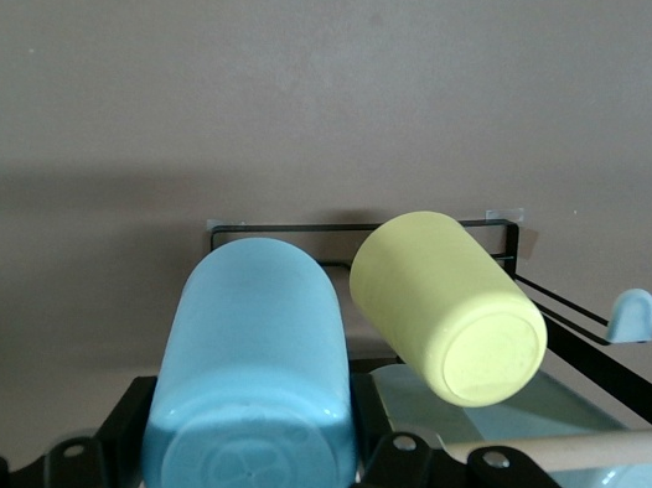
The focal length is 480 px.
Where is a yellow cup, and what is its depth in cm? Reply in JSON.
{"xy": [449, 310], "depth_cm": 21.1}
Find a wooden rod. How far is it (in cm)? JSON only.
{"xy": [579, 448], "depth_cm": 20.2}
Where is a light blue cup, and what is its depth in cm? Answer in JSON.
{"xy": [251, 370], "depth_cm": 12.4}
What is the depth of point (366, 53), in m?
0.33
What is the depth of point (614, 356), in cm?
41.4
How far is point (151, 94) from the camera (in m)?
0.32
